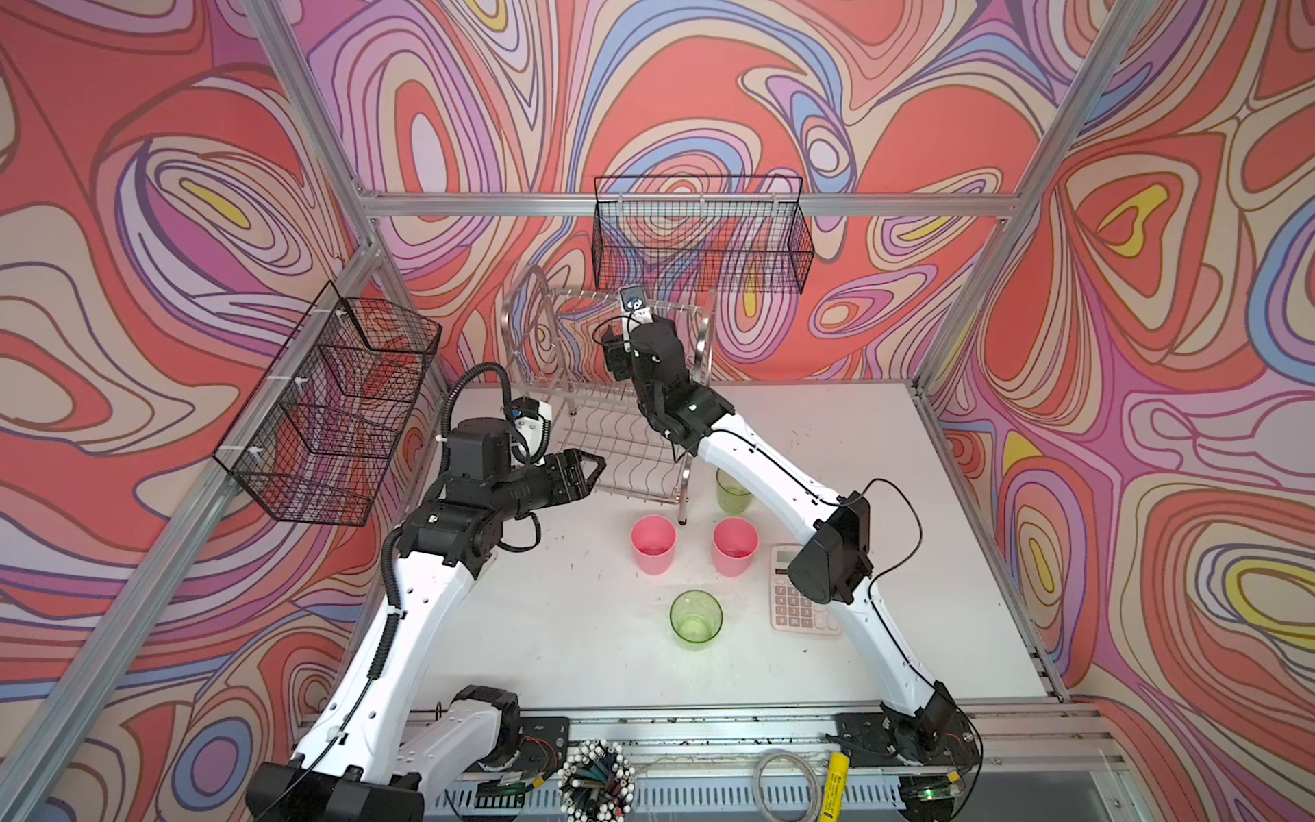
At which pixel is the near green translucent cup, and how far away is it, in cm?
(696, 614), 86.0 cm
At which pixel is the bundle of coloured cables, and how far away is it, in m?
(596, 770), 0.601 m
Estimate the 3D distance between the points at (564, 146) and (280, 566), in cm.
81.1
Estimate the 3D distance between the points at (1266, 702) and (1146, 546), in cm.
19.8
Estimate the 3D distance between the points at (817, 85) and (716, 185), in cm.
22.0
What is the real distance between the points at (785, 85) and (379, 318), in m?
0.840
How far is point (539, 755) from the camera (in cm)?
72.8
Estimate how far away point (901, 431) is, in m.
1.160
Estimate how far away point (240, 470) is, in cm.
61.9
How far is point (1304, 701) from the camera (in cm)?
52.7
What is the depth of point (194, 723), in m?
0.590
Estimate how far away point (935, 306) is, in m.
1.131
